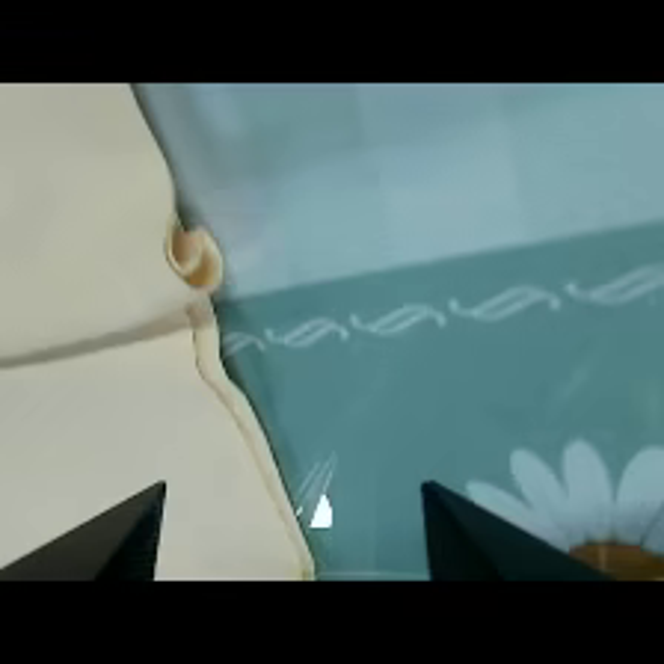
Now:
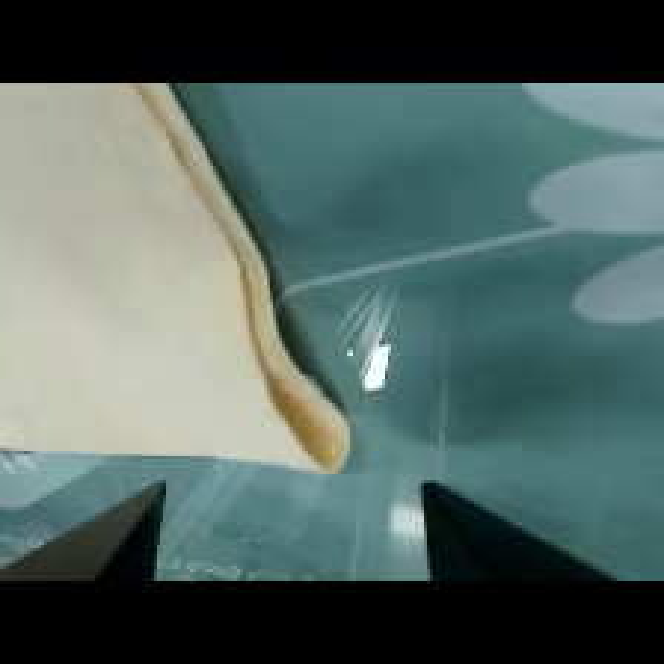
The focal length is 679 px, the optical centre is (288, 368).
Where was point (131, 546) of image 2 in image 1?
on the gripper
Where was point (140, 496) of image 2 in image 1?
on the gripper
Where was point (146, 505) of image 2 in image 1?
on the gripper
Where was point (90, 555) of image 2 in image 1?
on the gripper
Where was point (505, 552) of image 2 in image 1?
on the gripper
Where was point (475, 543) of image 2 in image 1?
on the gripper
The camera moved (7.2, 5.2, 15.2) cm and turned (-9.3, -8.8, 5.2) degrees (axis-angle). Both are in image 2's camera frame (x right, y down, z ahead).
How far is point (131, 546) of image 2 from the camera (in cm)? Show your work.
In image 1: it moves with the camera, so can't triangulate
Depth by eye: about 16.3 cm
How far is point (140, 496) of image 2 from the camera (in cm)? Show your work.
In image 1: it moves with the camera, so can't triangulate
Depth by eye: about 18.1 cm
